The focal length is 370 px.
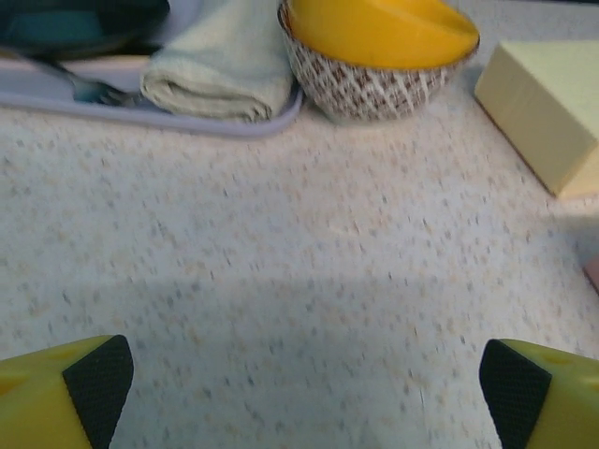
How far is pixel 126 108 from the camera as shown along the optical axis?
0.218 meters

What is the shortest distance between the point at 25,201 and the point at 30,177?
18mm

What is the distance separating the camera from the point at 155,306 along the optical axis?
0.527 ft

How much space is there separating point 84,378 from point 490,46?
391 millimetres

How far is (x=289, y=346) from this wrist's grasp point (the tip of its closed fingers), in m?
0.064

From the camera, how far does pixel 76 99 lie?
0.226 meters

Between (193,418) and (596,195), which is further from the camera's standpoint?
(596,195)

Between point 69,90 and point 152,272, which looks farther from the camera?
point 69,90

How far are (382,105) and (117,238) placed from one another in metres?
0.155

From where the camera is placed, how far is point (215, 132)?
22.2 cm

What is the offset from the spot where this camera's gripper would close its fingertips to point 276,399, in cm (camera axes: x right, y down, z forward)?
(-1.0, 3.5, 4.9)

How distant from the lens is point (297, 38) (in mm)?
193

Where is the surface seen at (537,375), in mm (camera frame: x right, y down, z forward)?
(47, 30, 72)

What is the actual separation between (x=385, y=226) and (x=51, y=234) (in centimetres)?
17.0

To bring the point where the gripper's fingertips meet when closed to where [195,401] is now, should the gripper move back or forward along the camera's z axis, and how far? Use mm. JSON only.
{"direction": "forward", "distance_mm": 46}

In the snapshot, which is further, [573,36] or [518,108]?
[573,36]

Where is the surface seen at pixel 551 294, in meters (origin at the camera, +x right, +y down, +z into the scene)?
(0.126, 0.035, 0.180)

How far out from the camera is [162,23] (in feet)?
0.916

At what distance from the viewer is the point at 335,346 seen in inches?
6.15

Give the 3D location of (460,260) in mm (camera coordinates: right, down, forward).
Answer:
(83, 19, 188)

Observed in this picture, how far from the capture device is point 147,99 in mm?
222

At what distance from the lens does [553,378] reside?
0.068 metres

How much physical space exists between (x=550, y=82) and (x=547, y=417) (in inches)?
8.62

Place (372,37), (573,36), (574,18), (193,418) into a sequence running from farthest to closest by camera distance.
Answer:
1. (574,18)
2. (573,36)
3. (372,37)
4. (193,418)

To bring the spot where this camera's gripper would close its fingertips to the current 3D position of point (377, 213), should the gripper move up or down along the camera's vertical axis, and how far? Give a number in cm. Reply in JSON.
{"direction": "up", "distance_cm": 4.0}

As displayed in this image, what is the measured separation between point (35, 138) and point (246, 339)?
0.179m

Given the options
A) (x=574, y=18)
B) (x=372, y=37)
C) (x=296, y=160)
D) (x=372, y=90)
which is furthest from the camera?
(x=574, y=18)
